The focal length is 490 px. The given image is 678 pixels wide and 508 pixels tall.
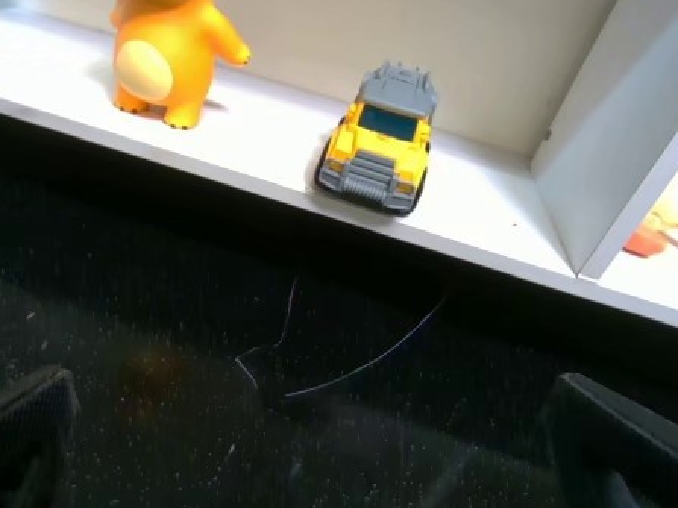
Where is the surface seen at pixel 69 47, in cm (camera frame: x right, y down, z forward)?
(-23.5, -18.0, 40.2)

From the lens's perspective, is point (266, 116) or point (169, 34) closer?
point (169, 34)

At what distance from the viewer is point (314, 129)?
0.389 metres

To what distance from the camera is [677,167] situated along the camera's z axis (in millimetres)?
267

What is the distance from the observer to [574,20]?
1.324 ft

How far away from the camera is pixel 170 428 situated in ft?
0.816

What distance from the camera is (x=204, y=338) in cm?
30.5

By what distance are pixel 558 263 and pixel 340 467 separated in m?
0.179

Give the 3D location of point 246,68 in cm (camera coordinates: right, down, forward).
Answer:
(-8.9, -17.6, 46.1)

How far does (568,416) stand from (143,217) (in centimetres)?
36.5

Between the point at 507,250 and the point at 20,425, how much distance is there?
0.282 meters

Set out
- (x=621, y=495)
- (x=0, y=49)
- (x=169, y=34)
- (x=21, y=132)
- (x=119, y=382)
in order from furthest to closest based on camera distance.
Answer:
(x=21, y=132), (x=0, y=49), (x=169, y=34), (x=119, y=382), (x=621, y=495)

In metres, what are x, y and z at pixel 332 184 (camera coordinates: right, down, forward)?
(-0.004, -0.039, 0.276)

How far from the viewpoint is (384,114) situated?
28.4 cm

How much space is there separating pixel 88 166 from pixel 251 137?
0.626 ft

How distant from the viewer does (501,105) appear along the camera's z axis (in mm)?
447

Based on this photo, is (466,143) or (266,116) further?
(466,143)

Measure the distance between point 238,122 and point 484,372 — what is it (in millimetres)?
251

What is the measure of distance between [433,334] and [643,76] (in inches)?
8.10

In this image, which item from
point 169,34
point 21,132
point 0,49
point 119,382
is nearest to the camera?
point 119,382

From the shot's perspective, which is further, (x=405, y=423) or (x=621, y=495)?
(x=405, y=423)

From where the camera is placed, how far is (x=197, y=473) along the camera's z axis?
0.233m

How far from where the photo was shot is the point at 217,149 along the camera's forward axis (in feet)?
1.043
